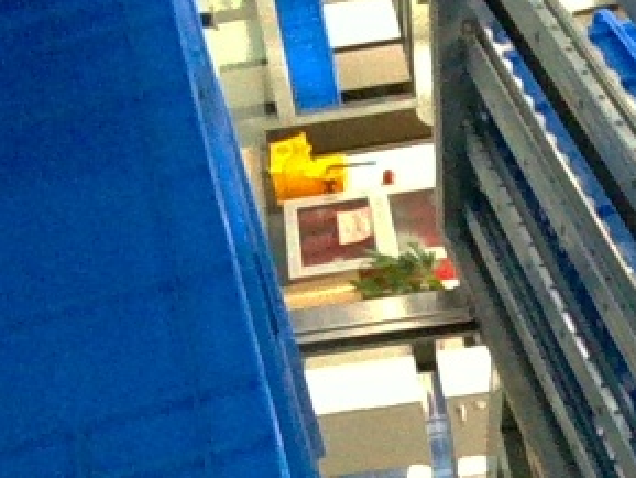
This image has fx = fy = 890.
When you look at this picture and think about how far things are from the camera, which would you say is nearer, the spot at pixel x=111, y=446 or the spot at pixel x=185, y=267?
The spot at pixel x=111, y=446

As seen in the photo, which lies farther from the camera: the spot at pixel x=227, y=373 or the spot at pixel x=522, y=296?
The spot at pixel x=522, y=296

what is distance between the spot at pixel x=227, y=373 and the spot at pixel x=111, y=446
55 millimetres

Please tell me the depth of the spot at pixel x=163, y=313 as seen from the camera.
387 millimetres

Tell me the distance from the viewpoint to the spot at pixel x=555, y=406.
1008 millimetres

